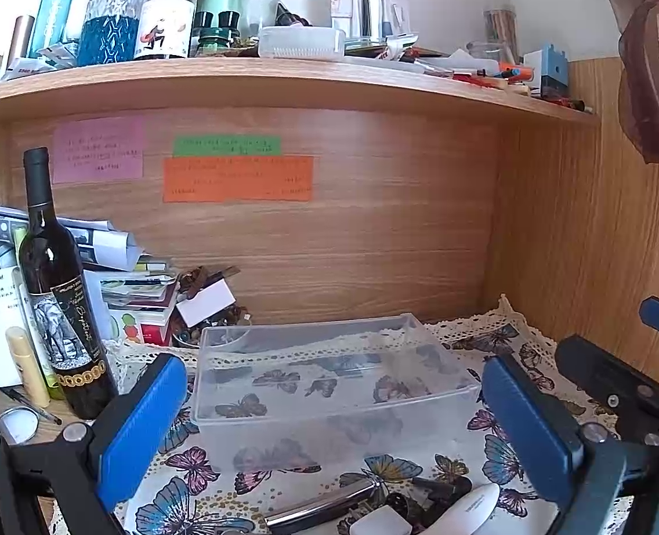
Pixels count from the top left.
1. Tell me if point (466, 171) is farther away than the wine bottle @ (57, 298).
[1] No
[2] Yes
2
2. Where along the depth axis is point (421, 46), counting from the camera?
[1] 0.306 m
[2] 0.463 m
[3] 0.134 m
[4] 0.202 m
2
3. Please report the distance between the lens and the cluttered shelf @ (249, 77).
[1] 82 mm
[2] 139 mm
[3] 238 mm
3
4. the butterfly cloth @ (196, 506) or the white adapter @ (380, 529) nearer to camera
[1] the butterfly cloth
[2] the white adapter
2
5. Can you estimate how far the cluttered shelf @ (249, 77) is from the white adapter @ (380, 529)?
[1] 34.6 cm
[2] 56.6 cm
1
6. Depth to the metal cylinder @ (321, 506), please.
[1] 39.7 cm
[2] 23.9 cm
2
